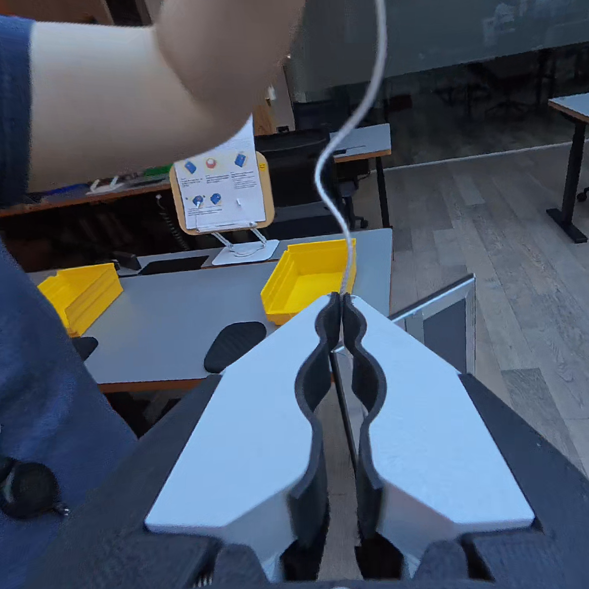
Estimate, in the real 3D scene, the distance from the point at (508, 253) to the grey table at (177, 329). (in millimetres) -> Roughly 2263 millimetres.
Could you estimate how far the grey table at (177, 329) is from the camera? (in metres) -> Looks like 1.194 metres.
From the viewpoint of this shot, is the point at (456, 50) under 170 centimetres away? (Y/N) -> N
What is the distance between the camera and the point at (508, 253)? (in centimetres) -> It's 257.5 centimetres away.
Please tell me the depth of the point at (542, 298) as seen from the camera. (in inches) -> Somewhere near 82.0 inches.
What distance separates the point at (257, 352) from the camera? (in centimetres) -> About 10.4 centimetres.
